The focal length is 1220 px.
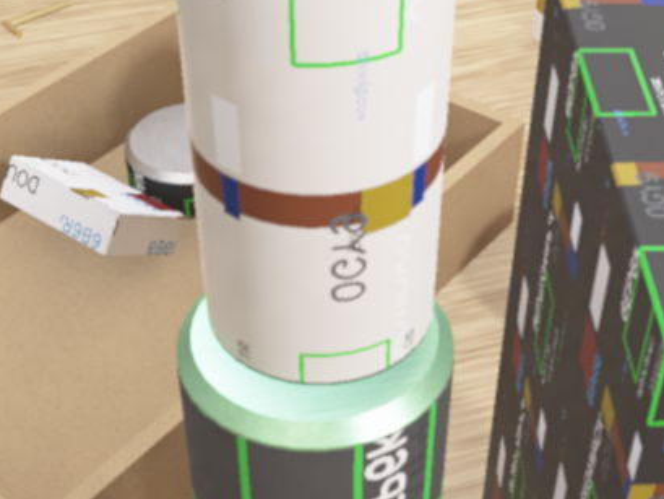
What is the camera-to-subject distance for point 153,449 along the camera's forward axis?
1.728 feet

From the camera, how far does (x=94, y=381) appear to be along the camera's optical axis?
2.144 feet

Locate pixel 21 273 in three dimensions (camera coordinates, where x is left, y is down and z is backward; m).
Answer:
(0.184, 0.014, -0.721)

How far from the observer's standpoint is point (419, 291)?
264 millimetres

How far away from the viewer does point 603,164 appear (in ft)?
1.057

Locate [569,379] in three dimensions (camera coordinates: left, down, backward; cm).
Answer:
(-7.2, 3.9, -36.7)

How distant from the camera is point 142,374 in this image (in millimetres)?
657

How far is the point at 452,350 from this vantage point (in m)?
0.285

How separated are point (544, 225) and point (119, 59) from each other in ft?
1.471

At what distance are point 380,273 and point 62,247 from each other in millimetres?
520

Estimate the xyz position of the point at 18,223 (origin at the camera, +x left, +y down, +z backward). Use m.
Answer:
(0.195, -0.016, -0.758)

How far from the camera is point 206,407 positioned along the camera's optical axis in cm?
27.1

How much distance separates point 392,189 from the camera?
0.778ft

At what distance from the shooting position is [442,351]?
0.924ft
